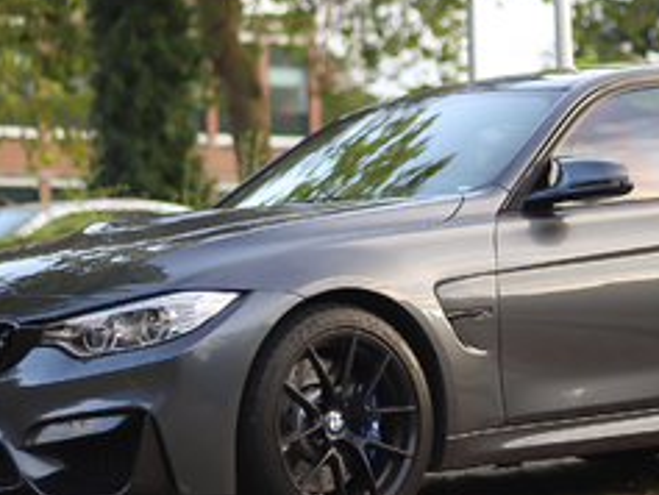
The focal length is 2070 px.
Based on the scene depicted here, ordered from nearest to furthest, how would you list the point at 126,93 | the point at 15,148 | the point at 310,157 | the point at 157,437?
the point at 157,437
the point at 310,157
the point at 126,93
the point at 15,148

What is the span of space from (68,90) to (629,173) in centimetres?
3017

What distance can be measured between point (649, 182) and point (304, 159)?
1.43 meters

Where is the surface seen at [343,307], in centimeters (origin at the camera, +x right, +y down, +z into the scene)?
(5, 19, 678)

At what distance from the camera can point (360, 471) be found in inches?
269

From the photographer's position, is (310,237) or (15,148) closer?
(310,237)

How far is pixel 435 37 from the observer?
102ft

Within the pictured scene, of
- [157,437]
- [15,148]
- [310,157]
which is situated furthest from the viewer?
[15,148]

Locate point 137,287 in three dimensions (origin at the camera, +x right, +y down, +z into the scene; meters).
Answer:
(-0.61, 0.13, 6.59)

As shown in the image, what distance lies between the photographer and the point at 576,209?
745 cm

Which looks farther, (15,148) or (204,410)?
(15,148)

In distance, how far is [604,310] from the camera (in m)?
7.42

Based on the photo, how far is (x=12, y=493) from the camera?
6623 millimetres

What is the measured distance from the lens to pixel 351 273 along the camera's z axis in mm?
6785

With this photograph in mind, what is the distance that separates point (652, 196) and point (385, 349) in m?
1.50

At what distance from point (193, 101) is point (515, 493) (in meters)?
20.3

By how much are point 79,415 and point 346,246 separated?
1047 millimetres

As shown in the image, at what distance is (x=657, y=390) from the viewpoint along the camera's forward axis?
298 inches

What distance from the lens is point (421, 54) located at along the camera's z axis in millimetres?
31178

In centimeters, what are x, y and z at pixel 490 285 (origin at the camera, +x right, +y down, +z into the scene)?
(56, 13, 713)

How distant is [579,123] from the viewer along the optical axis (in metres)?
7.74

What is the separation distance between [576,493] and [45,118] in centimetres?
3298
